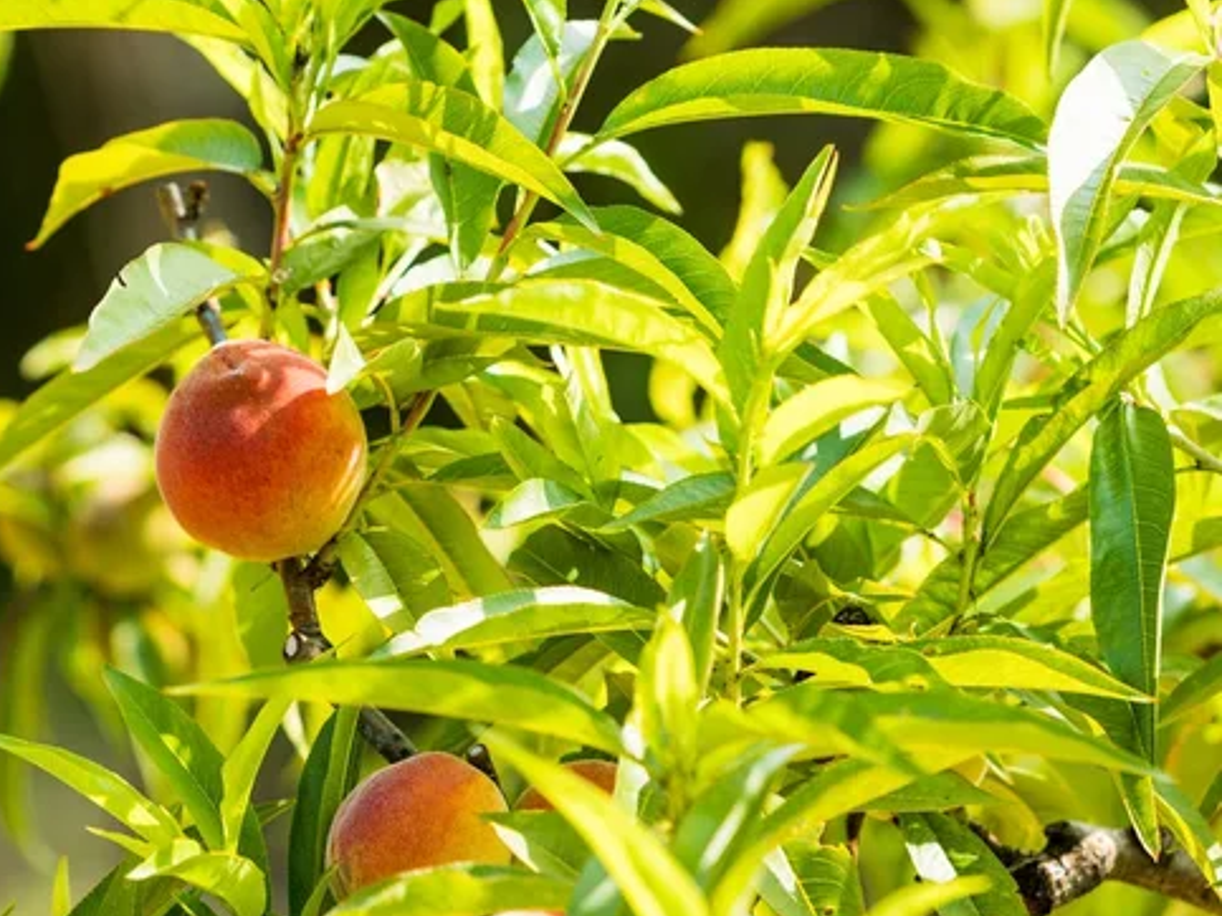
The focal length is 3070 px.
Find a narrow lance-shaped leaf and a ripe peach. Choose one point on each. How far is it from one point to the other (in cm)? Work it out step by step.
Narrow lance-shaped leaf: pixel (823, 94), depth ≈ 86.2 cm
Ripe peach: pixel (259, 454), depth ≈ 88.8 cm
Gap in the image plane ≈ 18.9 cm
Depth gap = 88.8 − 86.2 = 2.6 cm
Straight-line distance = √(gap in the image plane² + depth gap²) = √(18.9² + 2.6²) = 19.1 cm
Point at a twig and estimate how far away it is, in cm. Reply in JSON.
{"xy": [320, 646], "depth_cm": 93.0}
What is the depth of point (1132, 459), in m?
0.861
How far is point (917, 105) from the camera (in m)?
0.856
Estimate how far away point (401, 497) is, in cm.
96.9
